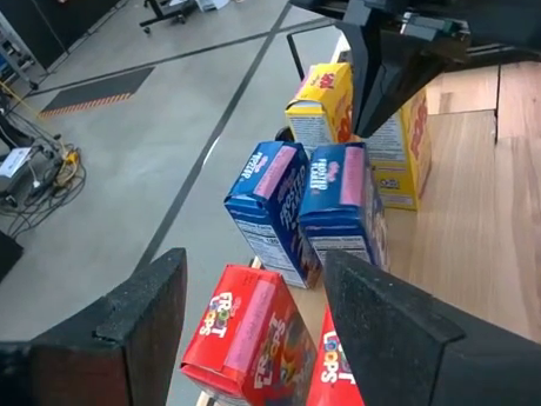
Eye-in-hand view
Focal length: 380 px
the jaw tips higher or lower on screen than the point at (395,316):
Higher.
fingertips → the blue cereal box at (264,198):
17 cm.
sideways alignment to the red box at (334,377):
Right by 4 cm.
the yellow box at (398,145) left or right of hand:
Right.
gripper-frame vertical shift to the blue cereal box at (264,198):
Down by 4 cm.
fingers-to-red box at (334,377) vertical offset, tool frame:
Down by 8 cm.
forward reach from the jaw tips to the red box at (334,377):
4 cm.
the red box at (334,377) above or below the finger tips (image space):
Below.
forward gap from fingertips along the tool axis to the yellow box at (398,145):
21 cm.
